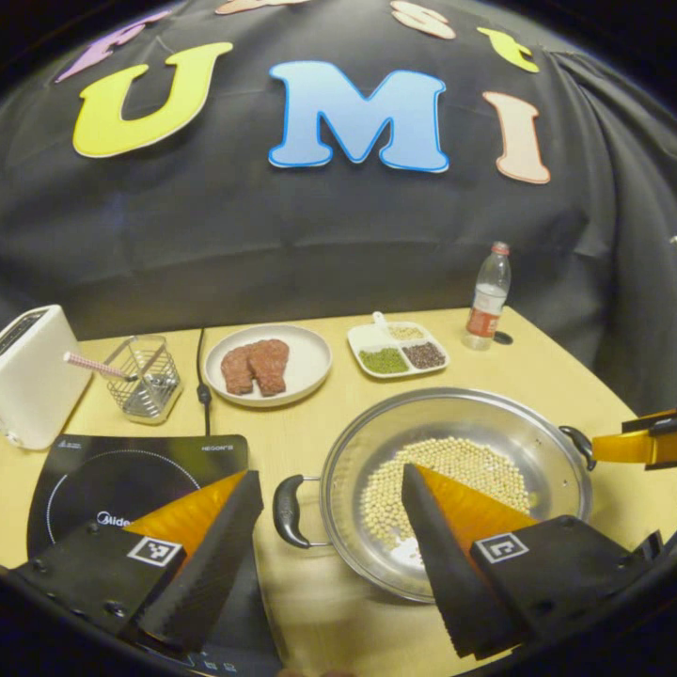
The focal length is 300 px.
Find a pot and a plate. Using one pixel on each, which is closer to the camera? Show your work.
Pot: pixel (435, 412), depth ~ 33.2 cm
Plate: pixel (310, 358), depth ~ 51.8 cm
Compare the depths: 33.2 < 51.8
Closer: pot
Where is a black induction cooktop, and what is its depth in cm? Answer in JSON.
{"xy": [114, 478], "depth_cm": 23.4}
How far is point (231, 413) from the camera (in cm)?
42.1
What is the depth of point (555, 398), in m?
0.401
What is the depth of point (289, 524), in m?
0.204
